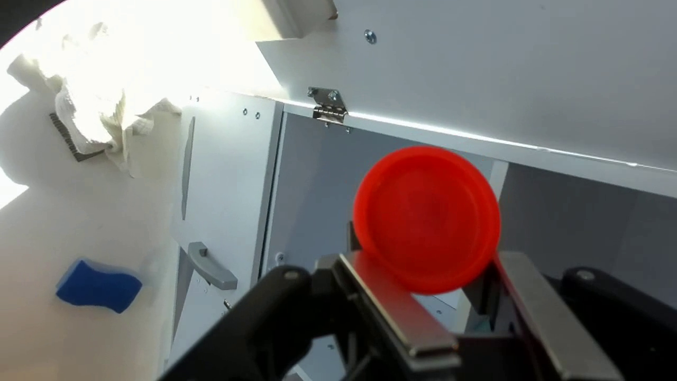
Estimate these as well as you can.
Find the distance between point (82, 260) and the camera.
approx. 65.5cm
camera to point (14, 96) longer than camera to point (464, 240)? Write 1 for yes and 0 for no.
1
Could you check which is nearer to the camera, point (170, 146) or the red lid at (427, 220)?
the red lid at (427, 220)
How far apart are the red lid at (427, 220) and point (82, 260) in real space, point to point?
approx. 71.0cm
Okay, point (617, 118) versus point (418, 16): which one's closer to the camera?
point (617, 118)
How far is point (617, 118) away from point (14, 96)?
approx. 70.6cm
